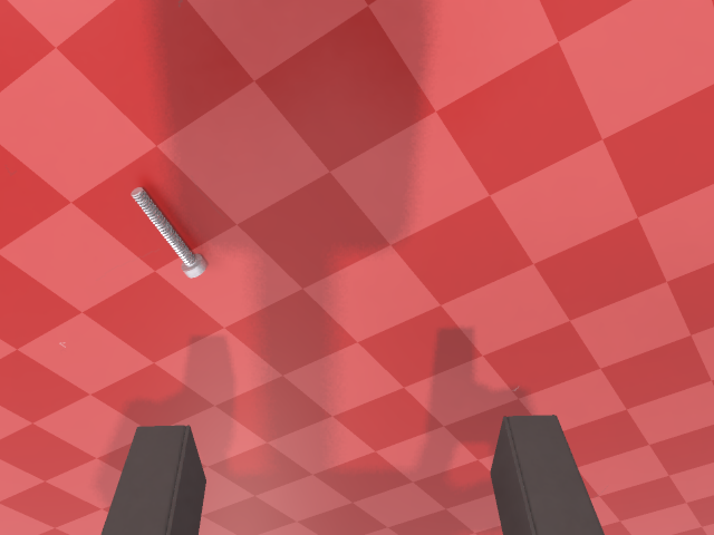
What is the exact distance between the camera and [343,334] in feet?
0.601

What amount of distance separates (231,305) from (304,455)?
0.078 meters

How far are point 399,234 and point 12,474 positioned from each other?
168 millimetres

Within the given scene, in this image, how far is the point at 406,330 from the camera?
18.3cm

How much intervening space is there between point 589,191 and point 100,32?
10.9 centimetres

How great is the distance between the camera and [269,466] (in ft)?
0.756

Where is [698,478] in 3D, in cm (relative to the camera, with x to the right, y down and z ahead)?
(12.8, 7.9, 25.0)

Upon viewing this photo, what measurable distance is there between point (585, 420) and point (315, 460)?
0.302 feet

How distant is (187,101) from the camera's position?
13.1cm

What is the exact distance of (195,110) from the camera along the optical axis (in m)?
0.133

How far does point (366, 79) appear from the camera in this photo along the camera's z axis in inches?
5.12

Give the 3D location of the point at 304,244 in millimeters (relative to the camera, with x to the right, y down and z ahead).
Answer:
(-13, -6, 159)

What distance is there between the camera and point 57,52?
123 millimetres

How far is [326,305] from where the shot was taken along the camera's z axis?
17.5cm

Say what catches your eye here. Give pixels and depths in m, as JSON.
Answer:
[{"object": "bolt", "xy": [169, 233], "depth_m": 0.150}]
